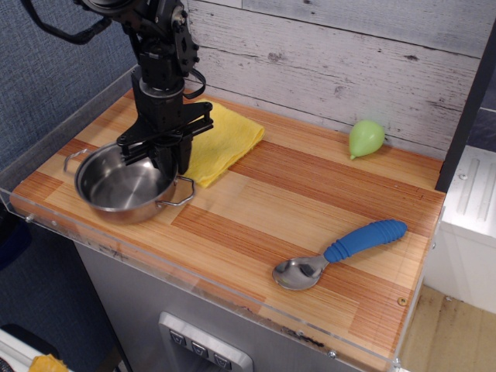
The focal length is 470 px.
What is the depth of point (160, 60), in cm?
39.1
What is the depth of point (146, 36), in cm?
41.1
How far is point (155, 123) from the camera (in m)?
0.438
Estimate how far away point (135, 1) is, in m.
0.296
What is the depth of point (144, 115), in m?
0.450
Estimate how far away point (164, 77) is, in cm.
40.2
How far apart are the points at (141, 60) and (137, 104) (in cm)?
6.4
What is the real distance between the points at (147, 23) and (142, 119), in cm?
13.3
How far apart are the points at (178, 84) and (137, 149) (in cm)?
7.7
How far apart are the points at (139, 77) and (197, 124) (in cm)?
7.9
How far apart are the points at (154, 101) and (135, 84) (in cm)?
3.5
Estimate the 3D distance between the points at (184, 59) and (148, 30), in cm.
4.8
